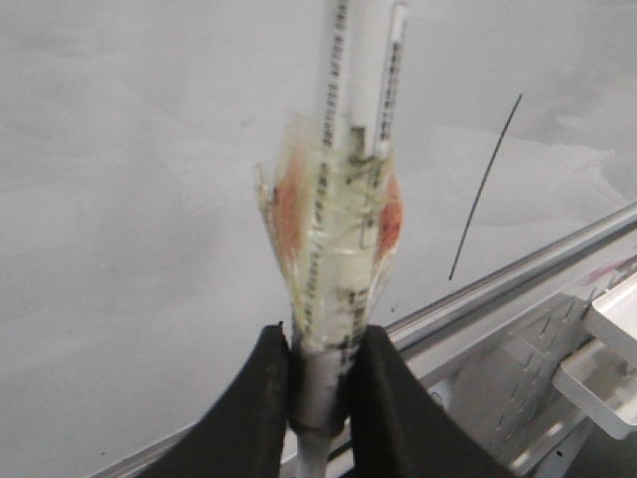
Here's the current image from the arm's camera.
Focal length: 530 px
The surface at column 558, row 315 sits 0.463 m from the camera.
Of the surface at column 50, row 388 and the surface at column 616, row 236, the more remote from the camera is the surface at column 616, row 236.
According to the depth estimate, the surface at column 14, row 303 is 0.136 m from the camera.
